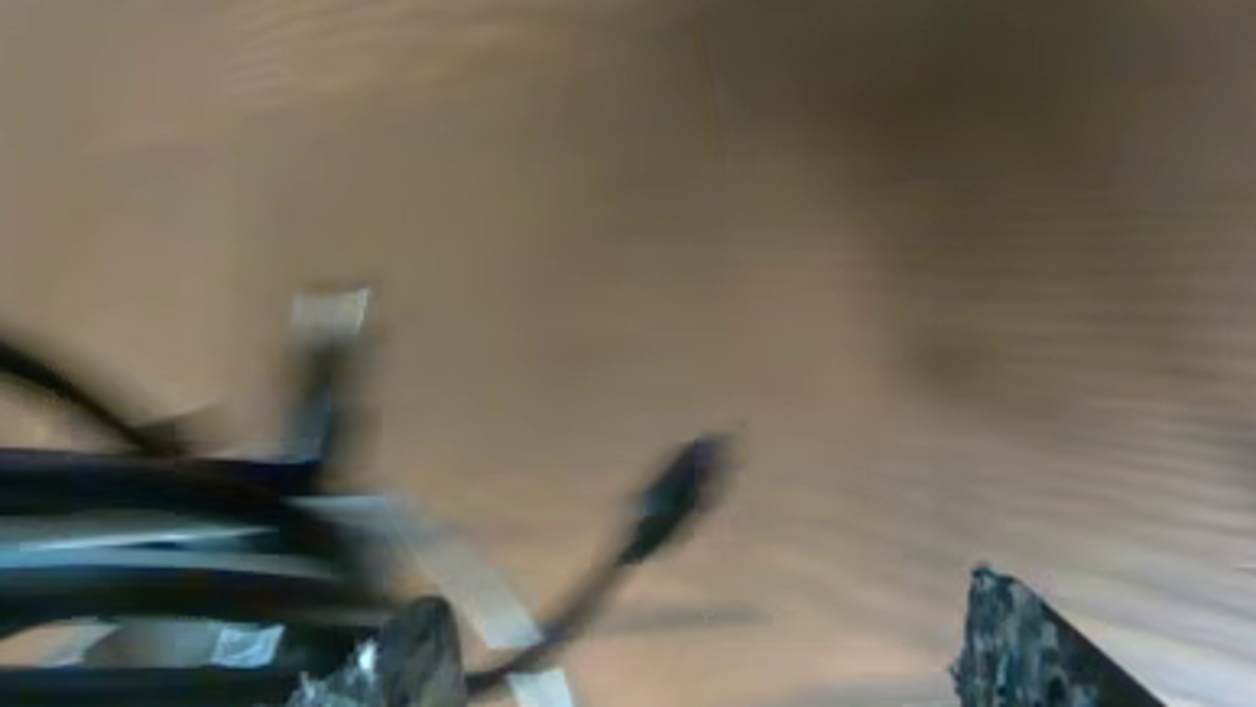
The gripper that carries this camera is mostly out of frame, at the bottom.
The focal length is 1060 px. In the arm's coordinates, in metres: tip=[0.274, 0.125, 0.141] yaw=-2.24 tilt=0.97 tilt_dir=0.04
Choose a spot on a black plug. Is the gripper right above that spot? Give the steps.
Black plug: pixel (670, 494)
Spot straight below the gripper: (1226, 639)
Error right in the picture: about -0.149 m
Error up in the picture: about 0.035 m
Picture right, in the arm's axes = (cos(yaw), sin(yaw)) = (cos(-2.24), sin(-2.24)) = (-0.620, -0.784)
Picture up, in the arm's axes = (-sin(yaw), cos(yaw)) = (0.784, -0.620)
Move = error right * picture right + error up * picture up = -0.149 * (-0.620, -0.784) + 0.035 * (0.784, -0.620) = (0.120, 0.095) m
Goal = tip + move = (0.274, 0.125) + (0.120, 0.095) = (0.394, 0.220) m
Length of the move = sqrt(0.120^2 + 0.095^2) = 0.153 m
Lined up (within 0.02 m)? 0.153 >= 0.02, so no
